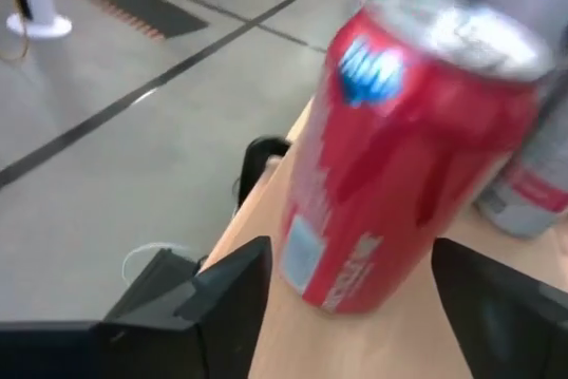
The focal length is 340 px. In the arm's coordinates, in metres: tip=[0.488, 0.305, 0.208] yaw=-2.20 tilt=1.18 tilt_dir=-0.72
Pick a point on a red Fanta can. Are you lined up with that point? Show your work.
Red Fanta can: at (422, 114)
Going straight down, the gripper lands at: (316, 331)
Offset right in the picture ≈ 0.007 m
Offset up in the picture ≈ 0.013 m
Picture right, in the arm's axes = (cos(yaw), sin(yaw)) = (cos(-2.20), sin(-2.20)) = (-0.589, -0.808)
Picture up, in the arm's axes = (-sin(yaw), cos(yaw)) = (0.808, -0.589)
Move = offset right × picture right + offset up × picture up = 0.007 × (-0.589, -0.808) + 0.013 × (0.808, -0.589) = (0.006, -0.013) m
New position = tip + move = (0.488, 0.305) + (0.006, -0.013) = (0.494, 0.292) m
Length of the move = √(0.006² + (-0.013)²) = 0.014 m
Lined up (within 0.02 m)? 0.014 < 0.02, so yes
